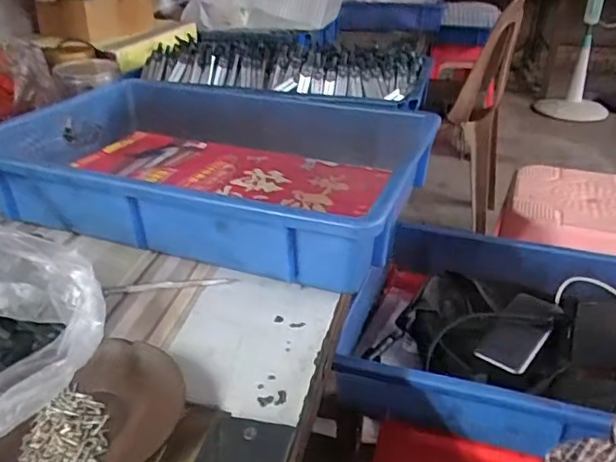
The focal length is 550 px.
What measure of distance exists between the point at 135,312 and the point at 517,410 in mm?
334

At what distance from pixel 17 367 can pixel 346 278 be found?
0.235 m

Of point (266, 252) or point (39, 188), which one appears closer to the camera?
point (266, 252)

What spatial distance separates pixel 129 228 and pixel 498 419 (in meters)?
0.375

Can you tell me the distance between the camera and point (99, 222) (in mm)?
515

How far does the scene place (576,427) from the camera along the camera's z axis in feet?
1.516

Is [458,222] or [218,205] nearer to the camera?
[218,205]

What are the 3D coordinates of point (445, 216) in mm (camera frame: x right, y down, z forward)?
(531, -55, 2123)

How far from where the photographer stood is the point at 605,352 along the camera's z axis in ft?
1.933

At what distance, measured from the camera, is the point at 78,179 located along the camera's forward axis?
47.7 centimetres

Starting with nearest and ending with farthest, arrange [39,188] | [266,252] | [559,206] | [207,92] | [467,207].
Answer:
1. [266,252]
2. [39,188]
3. [207,92]
4. [559,206]
5. [467,207]

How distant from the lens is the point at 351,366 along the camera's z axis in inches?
20.03

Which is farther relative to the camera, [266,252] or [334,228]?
[266,252]

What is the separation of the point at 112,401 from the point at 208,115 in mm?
497

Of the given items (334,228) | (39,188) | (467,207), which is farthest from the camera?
(467,207)

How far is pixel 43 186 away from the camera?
1.663 feet

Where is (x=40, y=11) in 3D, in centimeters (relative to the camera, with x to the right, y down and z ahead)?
(-42.9, -35.2, 88.9)

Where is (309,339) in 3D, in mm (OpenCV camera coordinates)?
(1, 80, 404)

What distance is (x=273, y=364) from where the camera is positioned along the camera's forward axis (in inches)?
15.13

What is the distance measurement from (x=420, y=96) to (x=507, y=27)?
955 millimetres

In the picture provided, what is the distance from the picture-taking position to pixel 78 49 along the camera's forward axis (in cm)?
82.1

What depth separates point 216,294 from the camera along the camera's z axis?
455mm

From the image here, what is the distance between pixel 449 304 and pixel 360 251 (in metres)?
0.293
